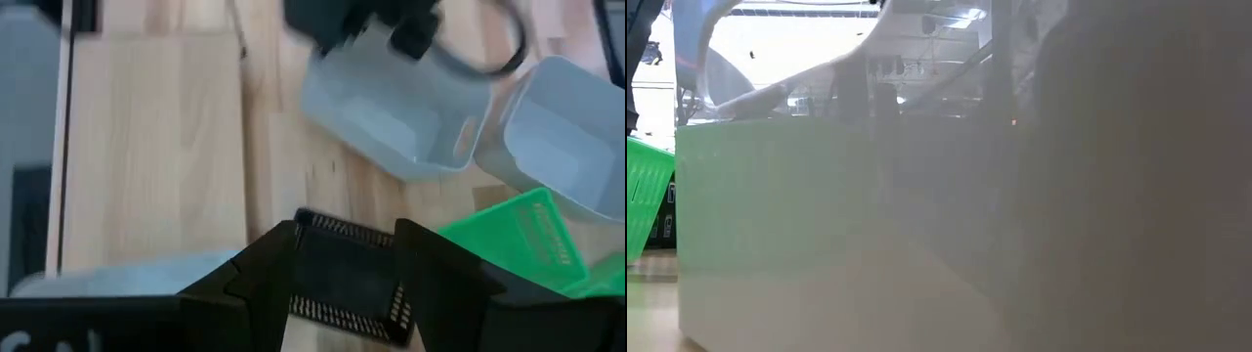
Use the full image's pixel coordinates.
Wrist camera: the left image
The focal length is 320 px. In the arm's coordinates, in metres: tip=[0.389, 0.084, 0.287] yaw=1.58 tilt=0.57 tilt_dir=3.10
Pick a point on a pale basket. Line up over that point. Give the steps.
Pale basket: pixel (108, 279)
Where the gripper would land: (317, 247)
Gap right in the picture ≈ -0.229 m
Gap up in the picture ≈ -0.036 m
Picture right, in the arm's axes = (cos(yaw), sin(yaw)) = (cos(1.58), sin(1.58)) = (-0.009, 1.000)
Picture up, in the arm's axes = (-sin(yaw), cos(yaw)) = (-1.000, -0.009)
Move = gap right * picture right + gap up * picture up = -0.229 * (-0.009, 1.000) + (-0.036) * (-1.000, -0.009) = (0.038, -0.229) m
New position = tip + move = (0.389, 0.084) + (0.038, -0.229) = (0.427, -0.145) m
Distance to move = sqrt(0.038^2 + (-0.229)^2) = 0.232 m
Lined up before the move (within 0.02 m)? 0.232 >= 0.02, so no
